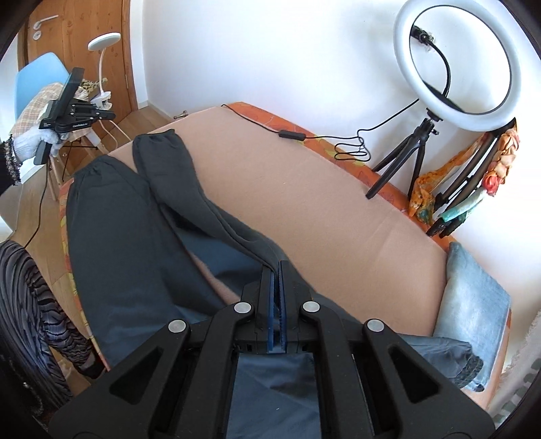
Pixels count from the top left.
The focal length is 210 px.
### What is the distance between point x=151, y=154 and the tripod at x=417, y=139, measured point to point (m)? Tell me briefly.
The segment joining point x=151, y=154 and the tripod at x=417, y=139 has a length of 0.543 m.

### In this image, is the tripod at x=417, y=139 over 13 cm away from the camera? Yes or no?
yes

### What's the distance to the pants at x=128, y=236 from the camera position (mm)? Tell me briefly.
Looking through the camera, the pants at x=128, y=236 is about 268 mm away.

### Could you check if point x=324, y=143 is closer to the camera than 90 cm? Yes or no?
yes

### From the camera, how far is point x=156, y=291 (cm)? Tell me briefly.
The camera sees point x=156, y=291 at a depth of 22.8 cm.

